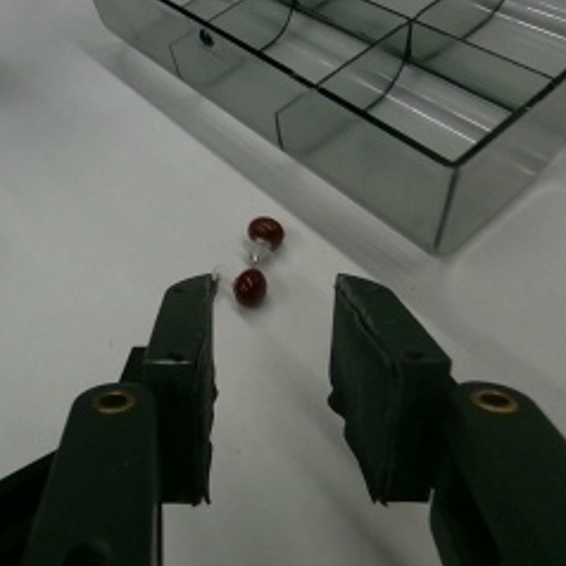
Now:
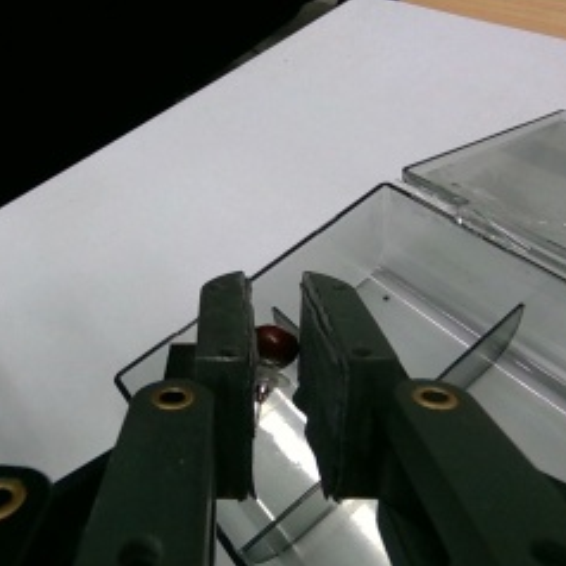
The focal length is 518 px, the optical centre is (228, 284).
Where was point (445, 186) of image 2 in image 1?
out of view
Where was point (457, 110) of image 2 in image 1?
out of view
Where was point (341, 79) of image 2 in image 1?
out of view
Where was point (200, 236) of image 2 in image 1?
out of view
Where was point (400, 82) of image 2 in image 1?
out of view
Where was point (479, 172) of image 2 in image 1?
out of view
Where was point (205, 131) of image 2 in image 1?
out of view
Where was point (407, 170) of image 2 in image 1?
out of view
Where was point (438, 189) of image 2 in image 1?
out of view
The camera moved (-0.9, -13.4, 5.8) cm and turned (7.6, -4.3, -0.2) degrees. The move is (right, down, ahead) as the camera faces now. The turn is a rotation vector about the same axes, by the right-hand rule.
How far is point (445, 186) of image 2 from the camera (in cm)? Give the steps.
Match in image 1: out of view, so can't triangulate
Depth by eye ≈ 18.4 cm
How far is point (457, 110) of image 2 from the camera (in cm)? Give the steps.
Match in image 1: out of view, so can't triangulate
Depth by eye ≈ 27.9 cm
